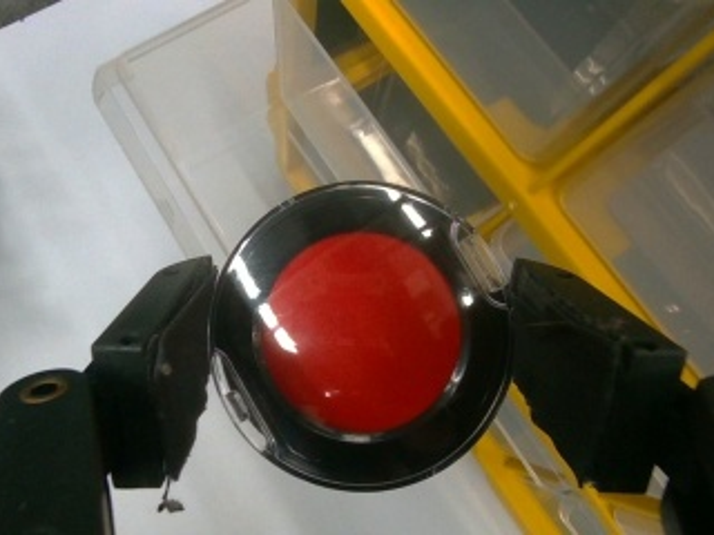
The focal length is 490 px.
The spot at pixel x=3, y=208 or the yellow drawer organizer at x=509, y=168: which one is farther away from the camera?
spot at pixel x=3, y=208
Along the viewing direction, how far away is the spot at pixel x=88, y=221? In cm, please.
34.1
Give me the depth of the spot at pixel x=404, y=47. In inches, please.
6.3
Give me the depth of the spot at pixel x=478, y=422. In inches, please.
3.2
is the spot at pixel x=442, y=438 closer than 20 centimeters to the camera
Yes.
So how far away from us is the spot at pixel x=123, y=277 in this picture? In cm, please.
33.5
